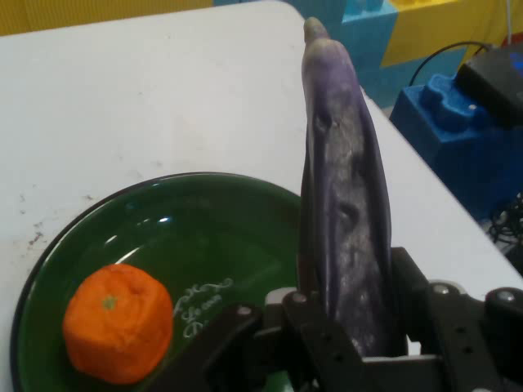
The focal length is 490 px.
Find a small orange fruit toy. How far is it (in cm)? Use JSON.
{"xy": [118, 322], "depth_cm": 28.0}
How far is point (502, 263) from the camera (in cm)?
40.1
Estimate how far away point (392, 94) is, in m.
1.340
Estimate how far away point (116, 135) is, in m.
0.440
